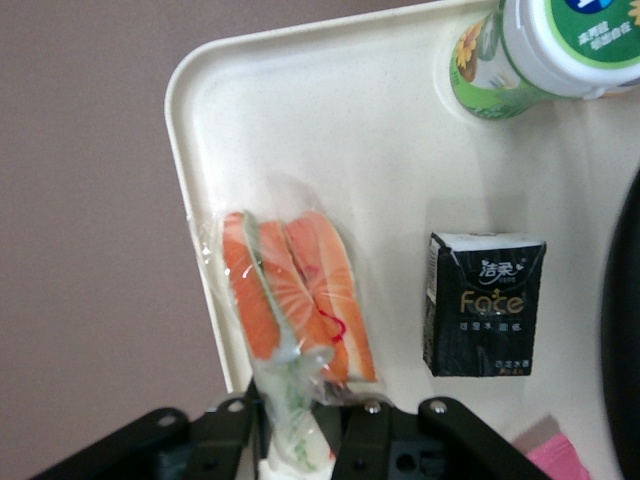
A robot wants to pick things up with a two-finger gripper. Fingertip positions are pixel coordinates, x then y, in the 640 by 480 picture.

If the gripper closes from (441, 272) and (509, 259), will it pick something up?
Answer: No

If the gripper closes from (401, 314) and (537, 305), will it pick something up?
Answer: Yes

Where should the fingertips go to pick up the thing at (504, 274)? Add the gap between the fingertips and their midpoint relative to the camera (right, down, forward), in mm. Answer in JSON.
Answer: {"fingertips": [[402, 273], [548, 252]], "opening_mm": 79, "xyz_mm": [81, 12, 207]}

